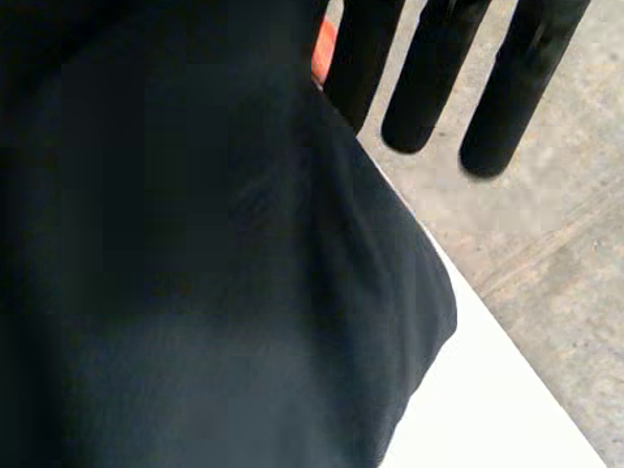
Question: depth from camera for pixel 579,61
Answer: Its depth is about 648 mm.

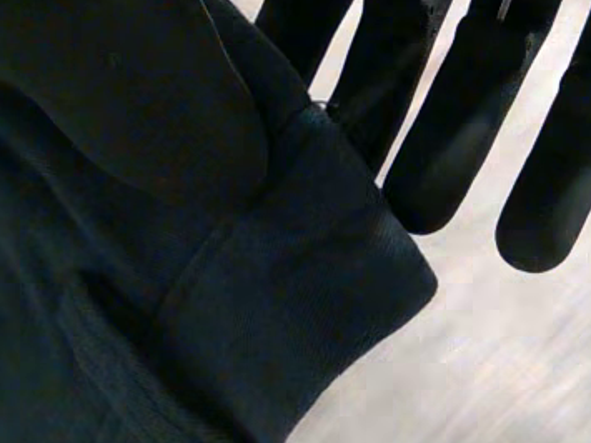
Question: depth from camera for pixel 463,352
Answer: Its depth is about 561 mm.

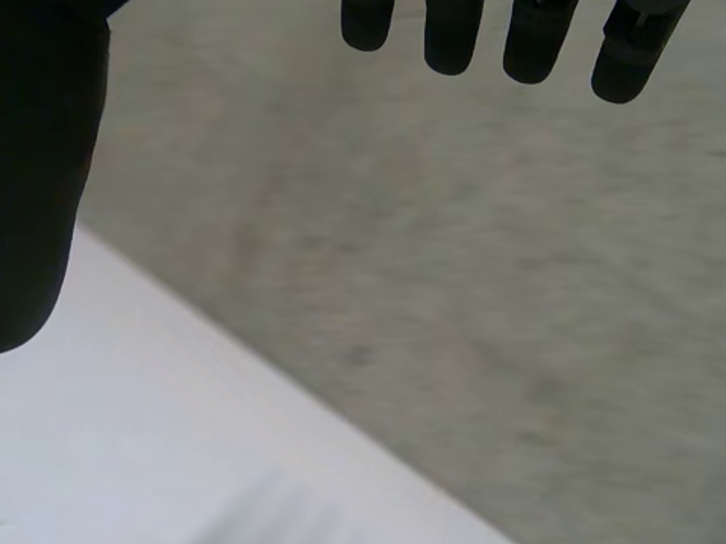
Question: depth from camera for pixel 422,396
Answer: Its depth is about 663 mm.

